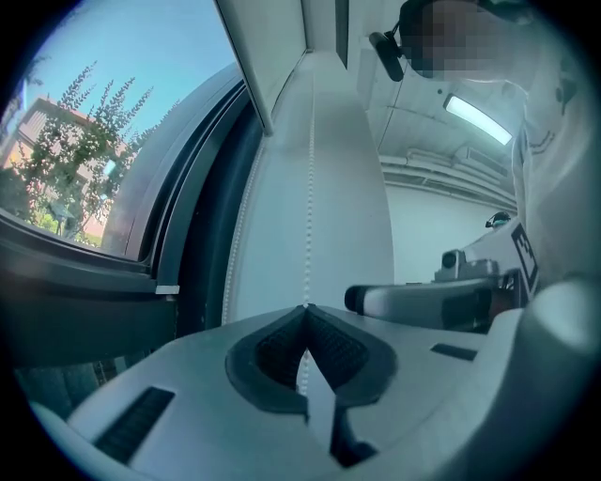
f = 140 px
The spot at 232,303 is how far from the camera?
18 centimeters
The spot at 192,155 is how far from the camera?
15 centimeters
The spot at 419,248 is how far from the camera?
155 centimeters
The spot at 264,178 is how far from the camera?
23 centimeters
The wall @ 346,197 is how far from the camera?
20 centimeters
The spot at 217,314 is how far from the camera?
16 centimeters
